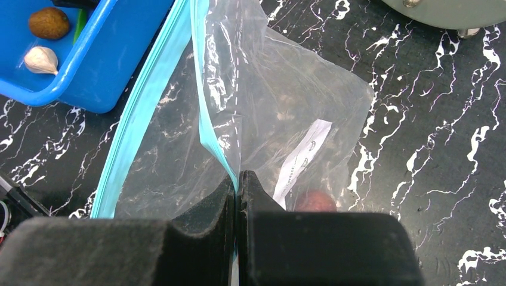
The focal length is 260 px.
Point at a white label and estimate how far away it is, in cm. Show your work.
Position in the image: (301, 156)
Edges: (289, 155), (307, 165)
Size in the image = sqrt((307 - 289)**2 + (165 - 155)**2) = 21 px
Physical size ~ 2.9 cm
Distance = focal length * physical size / size in the image = 260 * 2.9 / 21 = 35.9 cm
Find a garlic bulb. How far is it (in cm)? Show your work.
Position in the image: (41, 59)
Edges: (39, 72), (43, 46)
Size in the image = sqrt((43 - 39)**2 + (72 - 46)**2) = 26 px
Physical size ~ 4.6 cm
Distance = focal length * physical size / size in the image = 260 * 4.6 / 26 = 46.0 cm
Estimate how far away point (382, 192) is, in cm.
33.0
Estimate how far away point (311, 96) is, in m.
0.387
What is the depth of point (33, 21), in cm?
45.8
